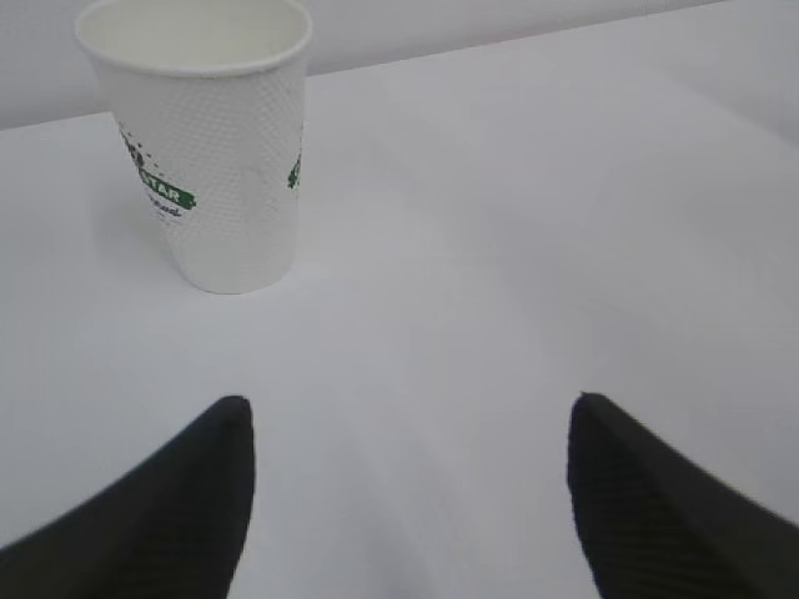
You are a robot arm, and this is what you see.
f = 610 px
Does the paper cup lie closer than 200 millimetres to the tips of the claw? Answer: yes
